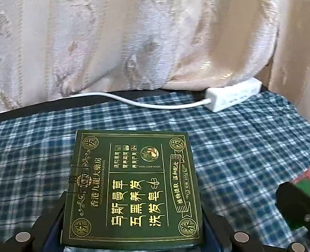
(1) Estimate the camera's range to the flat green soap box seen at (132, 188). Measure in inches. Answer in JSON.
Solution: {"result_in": 3.8}
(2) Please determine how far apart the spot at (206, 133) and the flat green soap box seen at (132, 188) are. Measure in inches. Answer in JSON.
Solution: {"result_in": 11.6}
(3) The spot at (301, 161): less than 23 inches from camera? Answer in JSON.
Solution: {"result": true}
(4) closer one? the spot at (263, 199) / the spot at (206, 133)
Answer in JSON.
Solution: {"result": "spot at (263, 199)"}
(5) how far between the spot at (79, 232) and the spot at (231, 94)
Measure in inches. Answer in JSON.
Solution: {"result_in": 16.6}
